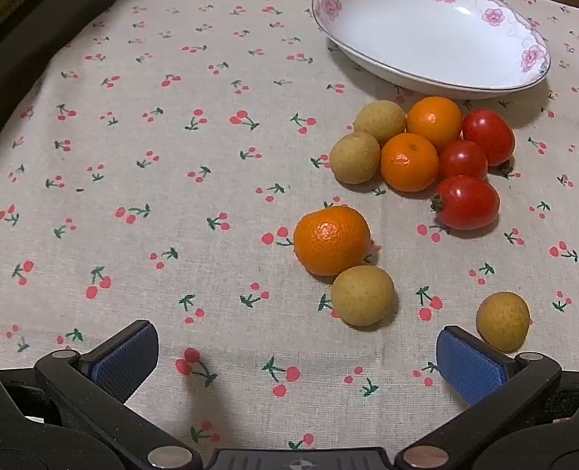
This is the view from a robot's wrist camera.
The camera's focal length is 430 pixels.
How far is the surface at (405, 90) located from the surface at (495, 130), in cm? Answer in a sentence.
The distance from the surface at (405, 90) to the surface at (495, 130) is 8.1 cm.
How much is the distance from the surface at (32, 215) to the surface at (446, 276), in cm? Answer in a sentence.
In the real scene, the surface at (32, 215) and the surface at (446, 276) are separated by 23.2 cm, point to point.
Is the surface at (446, 276) nearer the camera than the surface at (405, 90), or is it the reverse? Answer in a sentence.
Comparing how far the surface at (446, 276) and the surface at (405, 90) are from the camera, the nearer is the surface at (446, 276).
which is deeper the surface at (495, 130) or the surface at (72, 302)
Answer in a sentence.
Of the surface at (495, 130) and the surface at (72, 302), the more distant from the viewpoint is the surface at (495, 130).
